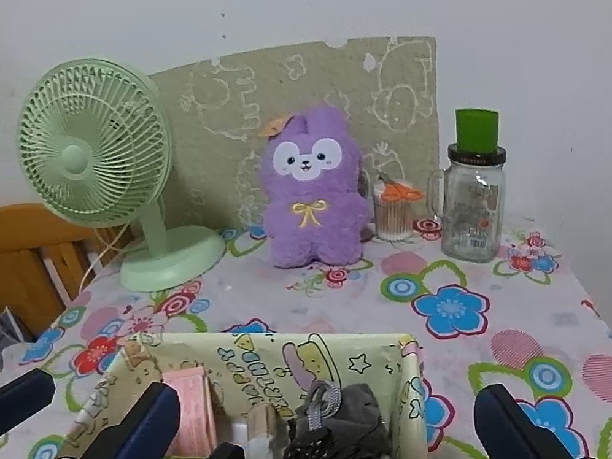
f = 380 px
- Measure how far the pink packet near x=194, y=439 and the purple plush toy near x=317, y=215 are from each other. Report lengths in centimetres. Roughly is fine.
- 31 centimetres
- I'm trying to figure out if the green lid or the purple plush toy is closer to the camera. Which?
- The green lid
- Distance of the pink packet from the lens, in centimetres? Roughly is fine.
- 23 centimetres
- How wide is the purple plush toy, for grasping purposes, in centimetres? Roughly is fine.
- 12 centimetres
